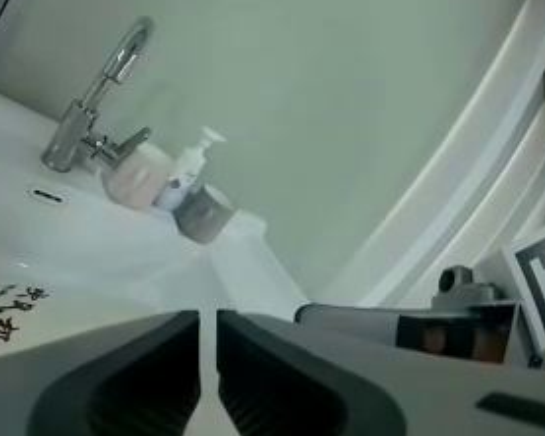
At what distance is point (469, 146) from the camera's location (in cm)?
137.1

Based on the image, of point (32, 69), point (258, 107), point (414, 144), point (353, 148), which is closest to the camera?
point (32, 69)

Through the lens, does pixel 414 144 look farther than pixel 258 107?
Yes

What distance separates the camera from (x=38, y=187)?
328mm

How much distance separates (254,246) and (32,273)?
47.9 centimetres

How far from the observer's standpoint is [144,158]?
1.323 feet

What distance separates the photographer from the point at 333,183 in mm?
1067

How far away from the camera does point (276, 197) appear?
947 millimetres

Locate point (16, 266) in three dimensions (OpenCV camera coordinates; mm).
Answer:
(-369, 87, 340)

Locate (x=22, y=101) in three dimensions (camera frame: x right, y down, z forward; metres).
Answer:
(-0.489, -0.223, 0.423)

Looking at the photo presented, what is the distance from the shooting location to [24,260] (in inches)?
13.91

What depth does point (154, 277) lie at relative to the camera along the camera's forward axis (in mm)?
512

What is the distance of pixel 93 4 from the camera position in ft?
1.318

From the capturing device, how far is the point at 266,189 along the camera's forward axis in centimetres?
90.4

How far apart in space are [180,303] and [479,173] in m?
1.553

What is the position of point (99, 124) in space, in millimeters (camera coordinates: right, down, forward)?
(-363, -194, 534)

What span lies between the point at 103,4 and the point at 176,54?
183mm

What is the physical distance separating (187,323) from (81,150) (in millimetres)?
393

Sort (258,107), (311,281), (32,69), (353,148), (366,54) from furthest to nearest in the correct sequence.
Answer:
(311,281) → (353,148) → (366,54) → (258,107) → (32,69)

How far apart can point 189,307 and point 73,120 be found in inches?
13.96

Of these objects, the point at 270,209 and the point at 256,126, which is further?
the point at 270,209

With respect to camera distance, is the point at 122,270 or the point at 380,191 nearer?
the point at 122,270

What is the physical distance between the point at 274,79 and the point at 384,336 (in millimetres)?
680
